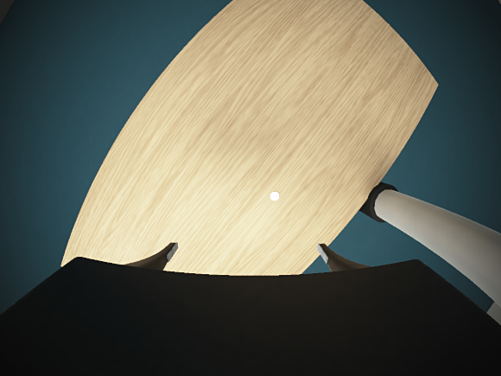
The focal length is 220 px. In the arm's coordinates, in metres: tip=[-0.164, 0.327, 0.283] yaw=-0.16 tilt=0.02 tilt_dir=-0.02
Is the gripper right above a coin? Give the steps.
Coin: pixel (275, 195)
Where the gripper would land: (245, 179)
Gap right in the picture ≈ 0.061 m
Gap up in the picture ≈ -0.033 m
Picture right, in the arm's axes = (cos(yaw), sin(yaw)) = (cos(-0.16), sin(-0.16)) = (0.987, -0.159)
Picture up, in the arm's axes = (-sin(yaw), cos(yaw)) = (0.159, 0.987)
Move = gap right × picture right + gap up × picture up = 0.061 × (0.987, -0.159) + (-0.033) × (0.159, 0.987) = (0.055, -0.042) m
New position = tip + move = (-0.164, 0.327) + (0.055, -0.042) = (-0.109, 0.285) m
Distance to move = √(0.055² + (-0.042)²) = 0.069 m
Lined up (within 0.02 m)? 0.069 ≥ 0.02, so no
